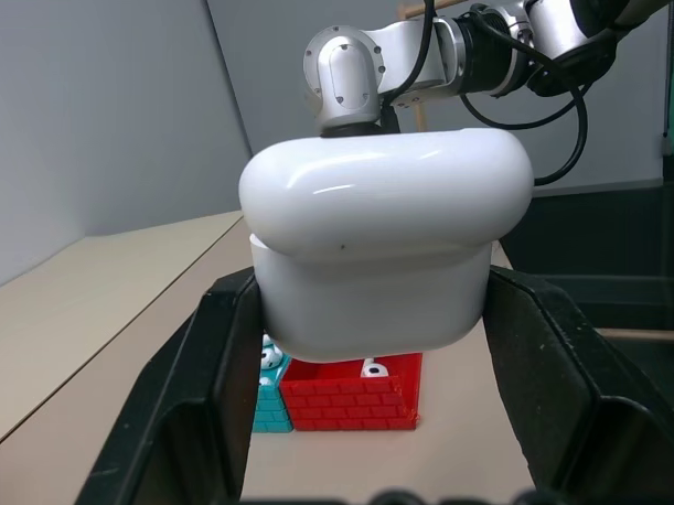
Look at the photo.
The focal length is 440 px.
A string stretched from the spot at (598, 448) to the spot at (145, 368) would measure 0.07 meters.
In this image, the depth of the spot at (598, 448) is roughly 0.06 meters.
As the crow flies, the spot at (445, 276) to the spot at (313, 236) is 0.03 meters.
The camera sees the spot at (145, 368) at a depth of 0.06 meters.
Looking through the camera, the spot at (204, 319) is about 0.07 meters away.
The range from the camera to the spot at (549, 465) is 0.07 meters.
